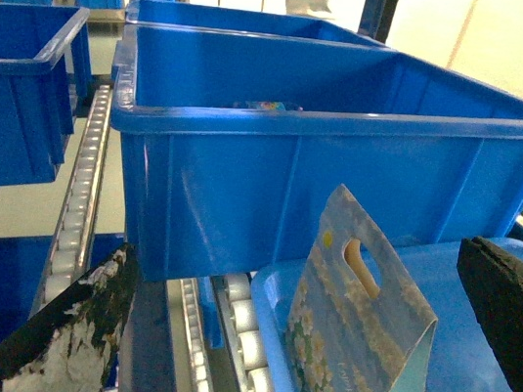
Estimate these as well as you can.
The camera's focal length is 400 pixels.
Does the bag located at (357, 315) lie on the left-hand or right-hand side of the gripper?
right
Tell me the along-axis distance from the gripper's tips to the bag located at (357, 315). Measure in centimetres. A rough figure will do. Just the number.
8
